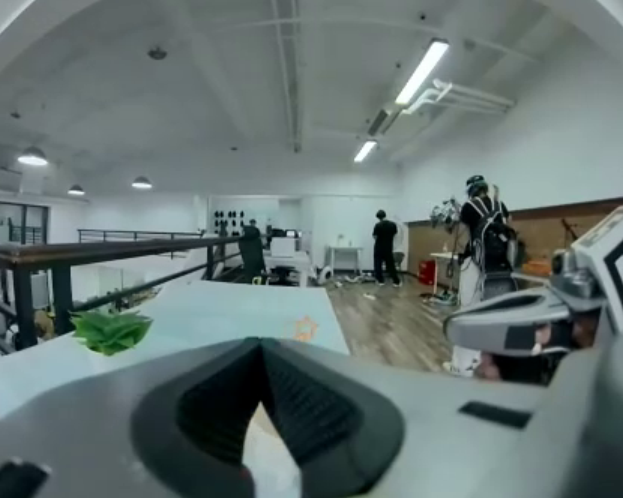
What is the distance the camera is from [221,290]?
115.0 centimetres

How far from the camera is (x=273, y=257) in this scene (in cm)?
282.1

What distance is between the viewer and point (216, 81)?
9.033 feet

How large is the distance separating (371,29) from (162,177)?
17.401 ft

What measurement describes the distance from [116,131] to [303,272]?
16.728 feet

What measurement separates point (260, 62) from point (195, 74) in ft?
3.353

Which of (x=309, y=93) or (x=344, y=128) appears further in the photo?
(x=344, y=128)

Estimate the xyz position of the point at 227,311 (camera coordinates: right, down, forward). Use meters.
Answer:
(-0.329, 0.257, 0.854)

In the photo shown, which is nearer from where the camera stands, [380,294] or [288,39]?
[288,39]

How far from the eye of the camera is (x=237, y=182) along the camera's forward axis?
5105 mm

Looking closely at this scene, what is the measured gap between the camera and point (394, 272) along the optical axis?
4.834 m

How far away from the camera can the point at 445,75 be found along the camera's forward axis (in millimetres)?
2526

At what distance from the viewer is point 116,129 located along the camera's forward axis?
3.374 m

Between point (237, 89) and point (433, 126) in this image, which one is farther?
point (433, 126)

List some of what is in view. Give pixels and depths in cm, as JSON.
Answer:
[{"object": "star", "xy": [305, 327], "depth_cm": 76.6}]

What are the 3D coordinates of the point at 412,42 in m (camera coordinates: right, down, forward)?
(1.398, -2.495, 2.149)

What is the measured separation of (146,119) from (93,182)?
9.253 ft

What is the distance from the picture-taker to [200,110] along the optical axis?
11.410 feet
